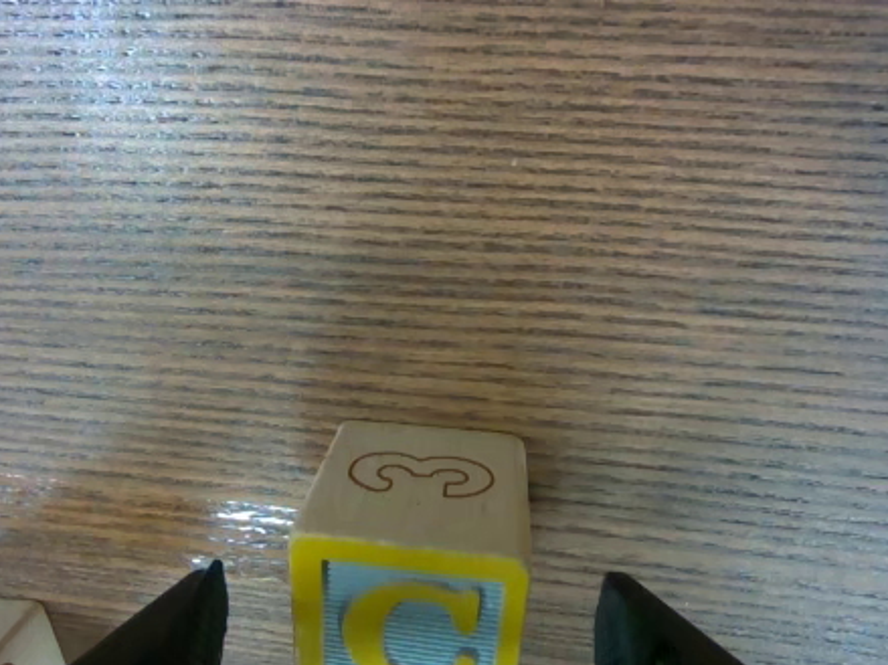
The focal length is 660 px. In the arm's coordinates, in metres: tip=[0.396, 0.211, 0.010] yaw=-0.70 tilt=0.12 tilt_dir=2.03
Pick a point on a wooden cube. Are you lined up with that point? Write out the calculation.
Wooden cube: at (409, 536)
Spot straight below the gripper: (409, 602)
Error right in the picture ≈ 0.001 m
Error up in the picture ≈ 0.019 m
Picture right, in the arm's axes = (cos(yaw), sin(yaw)) = (cos(-0.70), sin(-0.70)) = (0.765, -0.644)
Picture up, in the arm's axes = (-sin(yaw), cos(yaw)) = (0.644, 0.765)
Move = error right · picture right + error up · picture up = 0.001 · (0.765, -0.644) + 0.019 · (0.644, 0.765) = (0.013, 0.014) m
Target = tip + move = (0.396, 0.211) + (0.013, 0.014) = (0.409, 0.225) m
Length of the move = √(0.013² + 0.014²) = 0.019 m
Lined up (within 0.02 m)? 0.019 < 0.02, so yes
